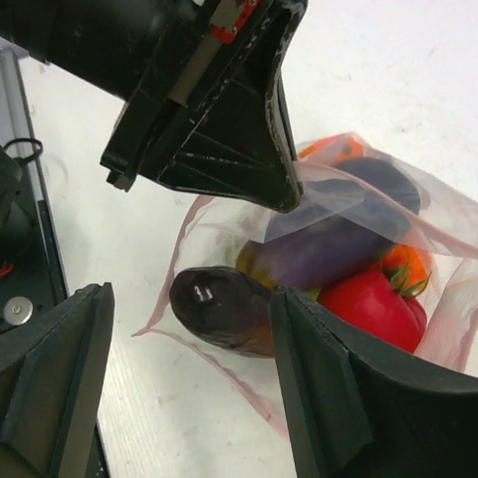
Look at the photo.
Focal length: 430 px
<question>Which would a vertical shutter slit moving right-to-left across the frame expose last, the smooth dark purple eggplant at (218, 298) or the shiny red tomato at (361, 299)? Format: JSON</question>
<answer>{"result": "the smooth dark purple eggplant"}</answer>
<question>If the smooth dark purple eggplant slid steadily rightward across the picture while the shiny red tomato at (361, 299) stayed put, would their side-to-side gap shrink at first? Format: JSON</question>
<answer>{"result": "yes"}</answer>
